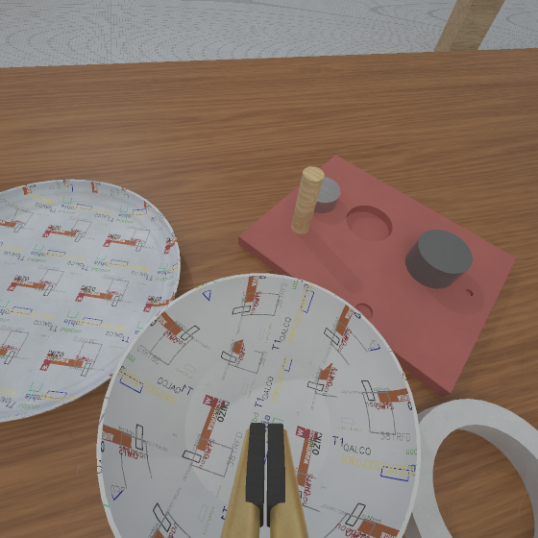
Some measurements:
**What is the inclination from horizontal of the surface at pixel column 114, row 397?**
75 deg

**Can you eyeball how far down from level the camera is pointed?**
57 deg

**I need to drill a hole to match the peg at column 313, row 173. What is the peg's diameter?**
17 mm

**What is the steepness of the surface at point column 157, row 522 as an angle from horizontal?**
59 deg

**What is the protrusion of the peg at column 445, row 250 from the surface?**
25 mm

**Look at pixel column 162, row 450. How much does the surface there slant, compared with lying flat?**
51 deg

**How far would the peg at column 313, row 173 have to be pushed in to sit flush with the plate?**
63 mm

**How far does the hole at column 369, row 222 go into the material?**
9 mm

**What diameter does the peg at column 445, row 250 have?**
45 mm

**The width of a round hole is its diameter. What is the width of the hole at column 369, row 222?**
45 mm

